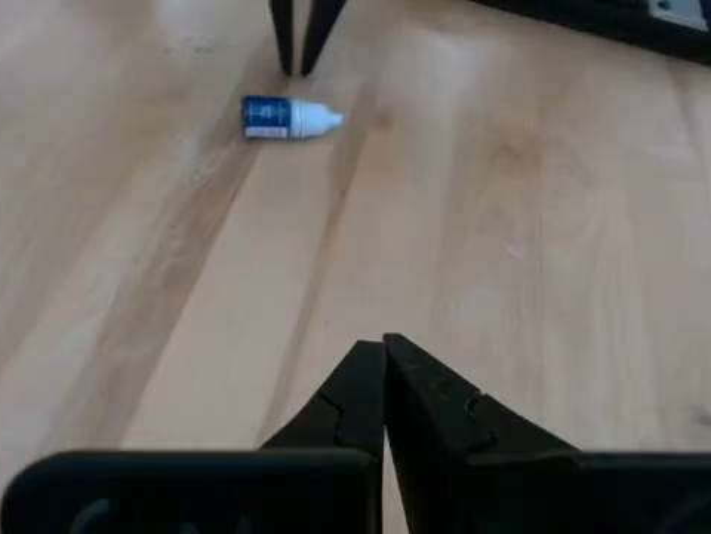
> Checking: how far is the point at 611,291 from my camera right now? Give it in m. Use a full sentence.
From the viewpoint of this photo, the point at 611,291 is 0.221 m away.
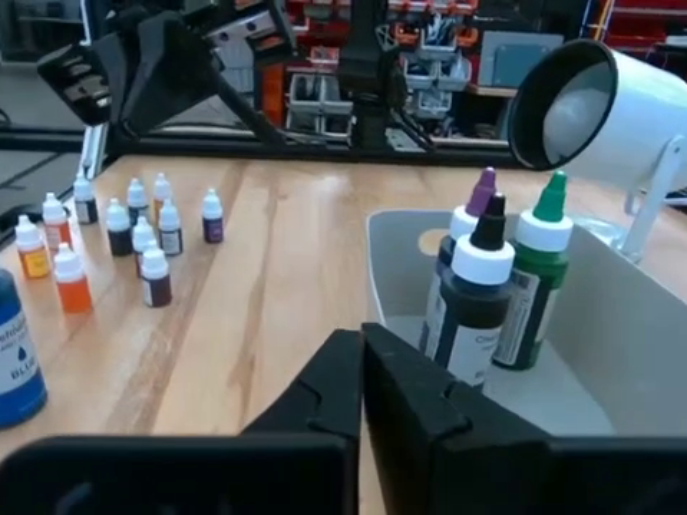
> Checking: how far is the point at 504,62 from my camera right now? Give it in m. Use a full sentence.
From the viewpoint of this photo, the point at 504,62 is 2.119 m away.
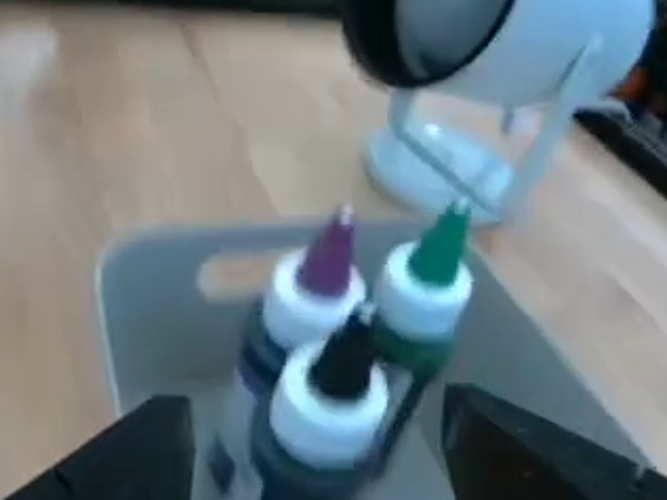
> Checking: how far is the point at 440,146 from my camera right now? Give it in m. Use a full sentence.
From the viewpoint of this photo, the point at 440,146 is 0.466 m away.
